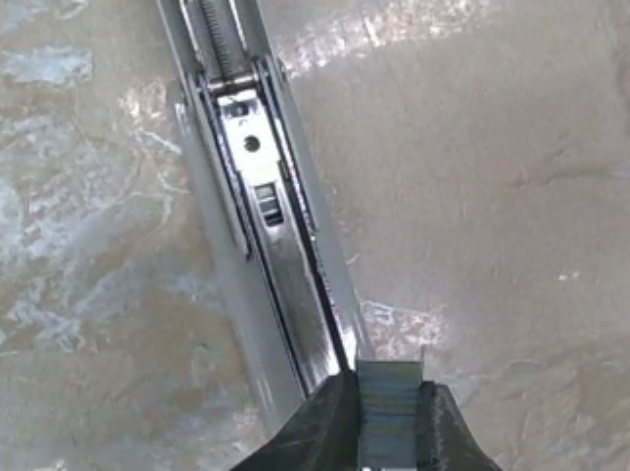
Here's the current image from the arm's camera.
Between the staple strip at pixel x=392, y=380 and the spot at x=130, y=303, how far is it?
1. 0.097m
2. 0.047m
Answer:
1.
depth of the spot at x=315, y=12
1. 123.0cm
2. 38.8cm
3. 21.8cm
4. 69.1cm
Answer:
3.
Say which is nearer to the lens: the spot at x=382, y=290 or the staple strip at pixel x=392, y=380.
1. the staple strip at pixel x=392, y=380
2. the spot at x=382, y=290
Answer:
1.
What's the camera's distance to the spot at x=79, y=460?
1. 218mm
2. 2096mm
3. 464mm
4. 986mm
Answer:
1.
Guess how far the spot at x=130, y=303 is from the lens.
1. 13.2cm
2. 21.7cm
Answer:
2.
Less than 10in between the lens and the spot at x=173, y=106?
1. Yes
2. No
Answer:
1.
